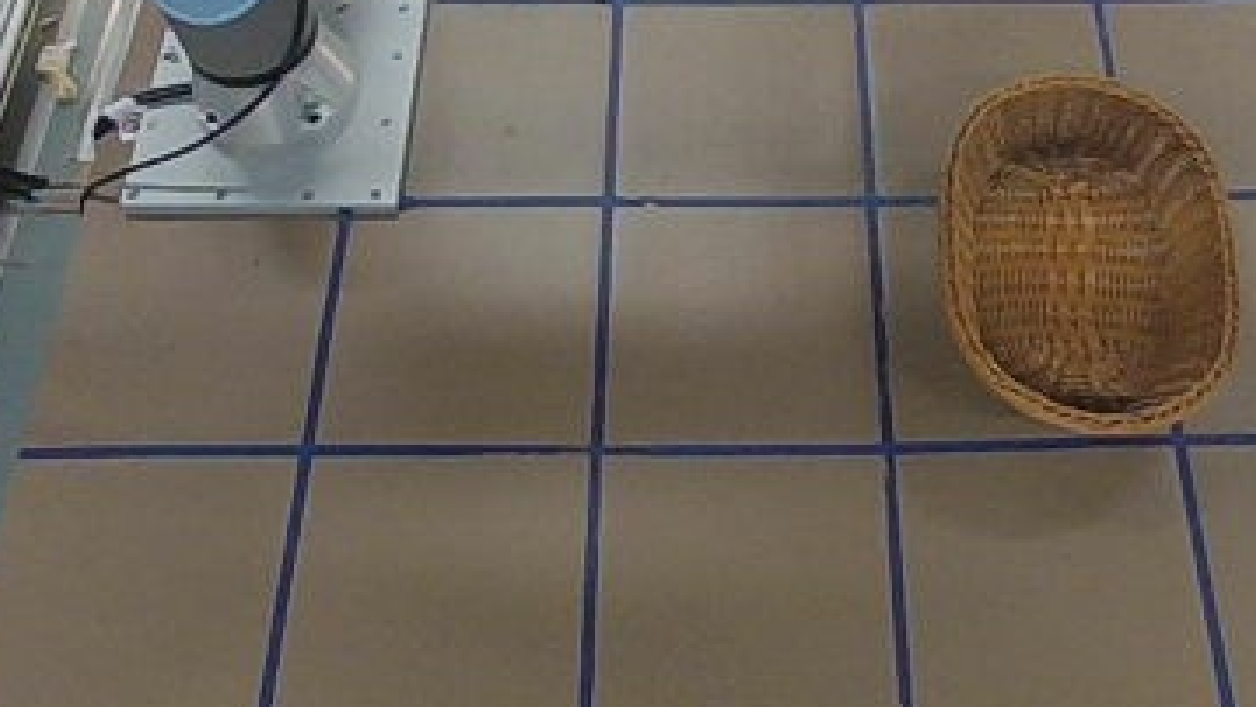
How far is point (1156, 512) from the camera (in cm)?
103.4
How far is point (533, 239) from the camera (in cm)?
116.2
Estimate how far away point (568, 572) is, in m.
1.014
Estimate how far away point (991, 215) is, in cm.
115.3
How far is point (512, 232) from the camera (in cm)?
116.8
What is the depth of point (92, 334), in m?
1.116
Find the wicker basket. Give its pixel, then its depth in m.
(1089, 243), 1.136 m
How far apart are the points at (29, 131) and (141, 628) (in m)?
1.503
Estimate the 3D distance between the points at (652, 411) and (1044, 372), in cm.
32.9
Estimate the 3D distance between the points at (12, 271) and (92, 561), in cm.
125.6
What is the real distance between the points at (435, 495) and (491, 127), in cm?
36.4
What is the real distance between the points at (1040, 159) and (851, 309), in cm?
23.2
